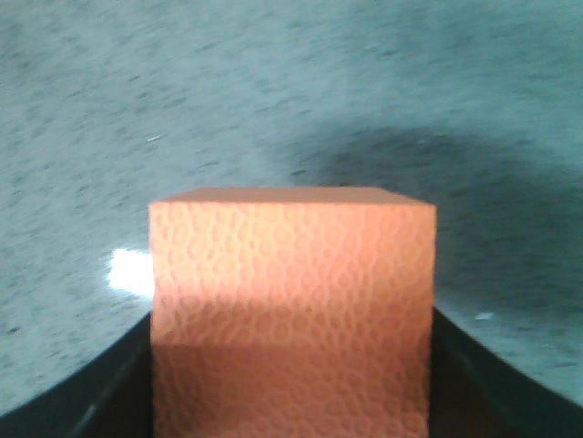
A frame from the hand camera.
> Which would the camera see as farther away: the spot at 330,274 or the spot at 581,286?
the spot at 581,286
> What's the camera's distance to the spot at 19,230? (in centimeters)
approximately 24.1 cm
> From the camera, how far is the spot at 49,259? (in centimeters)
approximately 23.9 cm
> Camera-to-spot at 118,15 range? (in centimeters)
approximately 23.1 cm
